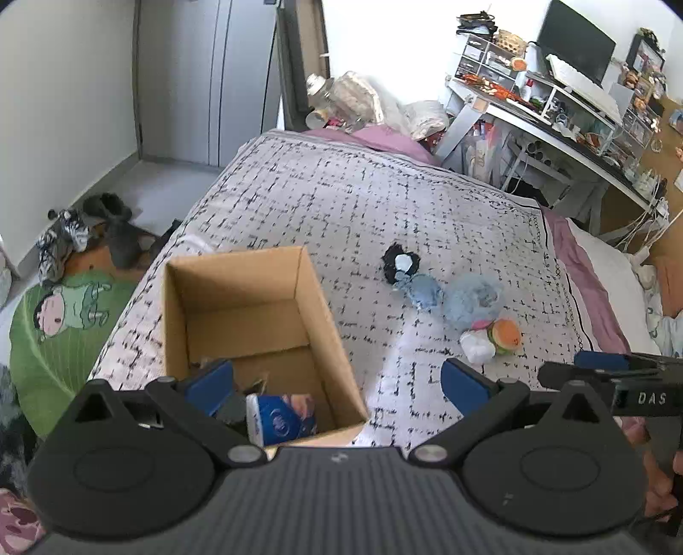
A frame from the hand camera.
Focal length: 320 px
What distance is point [169, 396] from the camera at?
A: 13.5 inches
B: 3.1 inches
C: 6.5 inches
D: 1.5 inches
B: 3.1 inches
Along the viewing direction, how far away is point [419, 123]?
A: 9.2 inches
B: 35.1 inches
C: 17.9 inches
B: 35.1 inches
Tell me the distance from the camera to point [299, 174].
A: 24.2 inches
B: 41.5 inches
A: 24.2 inches
Estimate the distance between the camera and point [392, 419].
A: 7.7 inches
B: 22.4 inches
C: 4.5 inches
D: 13.1 inches
D: 13.1 inches
How far is point [536, 155] from where the picture was taken?
A: 9.1 inches
B: 4.4 inches
C: 38.7 inches
D: 18.7 inches
C: 38.7 inches
